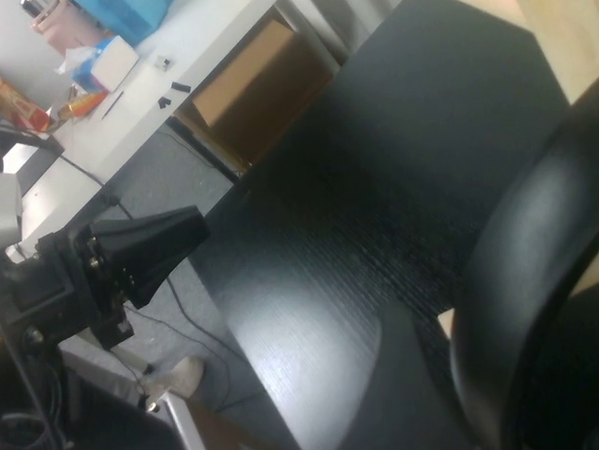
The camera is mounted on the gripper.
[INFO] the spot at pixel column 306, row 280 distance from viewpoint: 55.6 cm
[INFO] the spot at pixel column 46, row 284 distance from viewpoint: 36.2 cm
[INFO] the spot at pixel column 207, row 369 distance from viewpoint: 147.1 cm
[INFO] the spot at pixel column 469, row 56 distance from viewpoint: 62.2 cm
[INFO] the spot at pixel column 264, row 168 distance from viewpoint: 74.0 cm
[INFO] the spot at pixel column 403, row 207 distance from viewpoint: 53.7 cm
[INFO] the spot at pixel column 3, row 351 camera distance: 35.8 cm
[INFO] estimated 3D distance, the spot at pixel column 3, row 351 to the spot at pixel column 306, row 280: 27.4 cm
